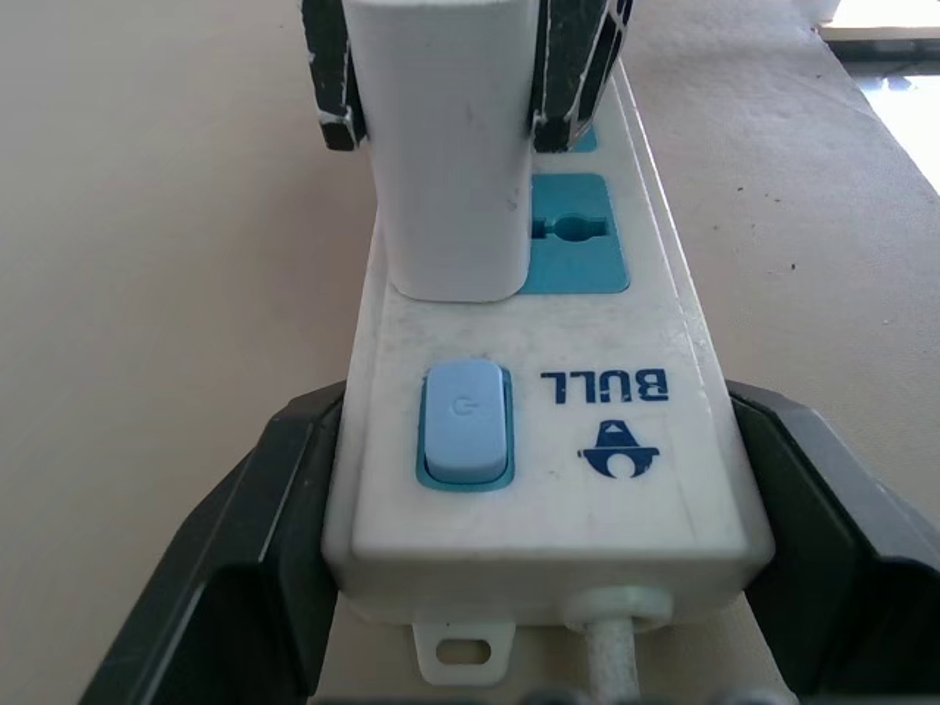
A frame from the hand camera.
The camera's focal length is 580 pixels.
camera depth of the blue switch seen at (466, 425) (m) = 0.079
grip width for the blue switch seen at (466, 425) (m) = 0.012
